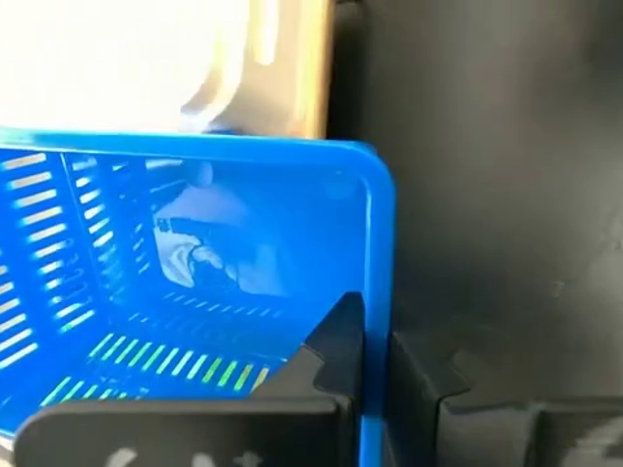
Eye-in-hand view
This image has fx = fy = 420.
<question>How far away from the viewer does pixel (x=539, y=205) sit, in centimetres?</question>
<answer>26.1 cm</answer>
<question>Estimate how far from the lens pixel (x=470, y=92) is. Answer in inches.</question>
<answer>11.2 in</answer>
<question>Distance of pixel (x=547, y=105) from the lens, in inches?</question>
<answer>10.3 in</answer>
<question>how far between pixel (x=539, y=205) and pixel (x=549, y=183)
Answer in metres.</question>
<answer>0.015 m</answer>
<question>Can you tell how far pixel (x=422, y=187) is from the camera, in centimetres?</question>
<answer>29.9 cm</answer>
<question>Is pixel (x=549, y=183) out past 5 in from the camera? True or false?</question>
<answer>True</answer>
